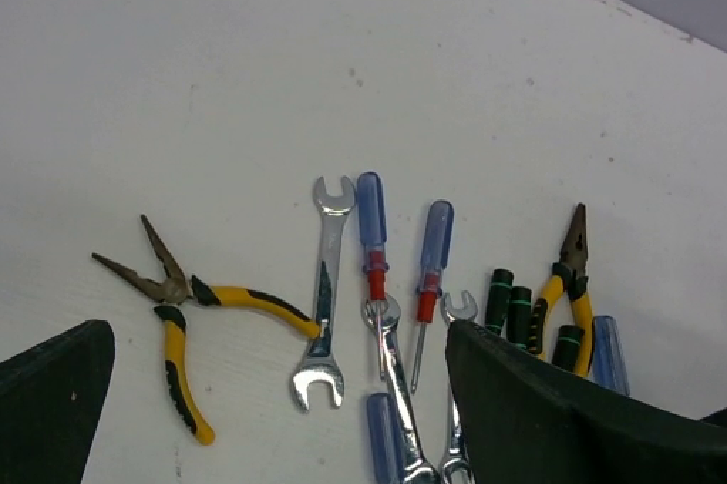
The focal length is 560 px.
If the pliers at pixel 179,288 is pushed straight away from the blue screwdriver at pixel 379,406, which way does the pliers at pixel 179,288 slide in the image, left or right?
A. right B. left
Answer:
B
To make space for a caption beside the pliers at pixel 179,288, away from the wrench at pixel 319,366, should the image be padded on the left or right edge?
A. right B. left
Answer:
B
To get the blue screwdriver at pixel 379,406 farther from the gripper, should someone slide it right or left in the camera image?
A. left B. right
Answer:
B
